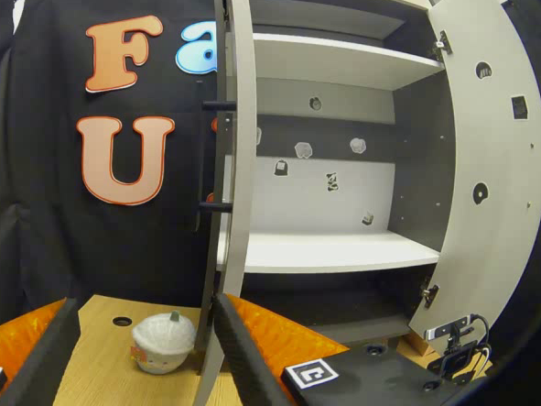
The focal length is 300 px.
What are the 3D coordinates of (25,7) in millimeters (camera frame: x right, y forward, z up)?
(-960, 659, 991)

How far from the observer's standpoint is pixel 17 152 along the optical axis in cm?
79.9

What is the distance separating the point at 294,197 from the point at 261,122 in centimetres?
24.6

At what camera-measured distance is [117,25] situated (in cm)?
78.9

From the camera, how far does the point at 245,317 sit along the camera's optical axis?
12.5cm

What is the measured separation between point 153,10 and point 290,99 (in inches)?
26.33

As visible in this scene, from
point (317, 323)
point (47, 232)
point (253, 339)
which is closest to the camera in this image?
point (253, 339)

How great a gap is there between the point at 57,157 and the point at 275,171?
797mm

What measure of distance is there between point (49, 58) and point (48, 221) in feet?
2.510

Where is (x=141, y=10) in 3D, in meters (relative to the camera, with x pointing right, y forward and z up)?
(-0.409, 0.805, 0.829)

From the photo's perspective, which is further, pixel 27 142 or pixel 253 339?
pixel 27 142

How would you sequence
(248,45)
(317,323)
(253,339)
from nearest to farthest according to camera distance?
1. (253,339)
2. (248,45)
3. (317,323)

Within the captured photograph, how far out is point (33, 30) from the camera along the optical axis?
0.698m

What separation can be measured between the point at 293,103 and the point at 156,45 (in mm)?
555

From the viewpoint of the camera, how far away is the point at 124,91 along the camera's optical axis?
85.6 centimetres

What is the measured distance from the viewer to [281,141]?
0.784 metres

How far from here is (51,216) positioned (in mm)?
904

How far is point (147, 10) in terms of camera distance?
81.1 centimetres

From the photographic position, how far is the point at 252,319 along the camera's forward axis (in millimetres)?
123

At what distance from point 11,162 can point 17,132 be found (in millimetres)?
148

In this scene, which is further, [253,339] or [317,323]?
[317,323]

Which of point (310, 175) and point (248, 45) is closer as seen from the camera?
point (248, 45)

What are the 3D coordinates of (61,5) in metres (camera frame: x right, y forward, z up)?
(-0.765, 0.718, 0.946)
